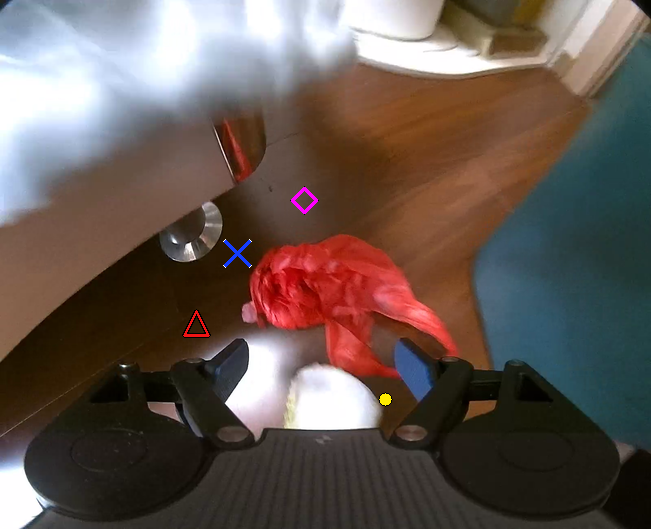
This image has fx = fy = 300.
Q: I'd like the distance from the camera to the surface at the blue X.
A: 29.9 cm.
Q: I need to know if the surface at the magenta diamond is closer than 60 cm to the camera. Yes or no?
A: Yes.
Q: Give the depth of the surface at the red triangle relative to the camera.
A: 28.1 cm.
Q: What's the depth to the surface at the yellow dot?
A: 27.9 cm.
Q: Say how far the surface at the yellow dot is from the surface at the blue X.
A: 20.4 cm.
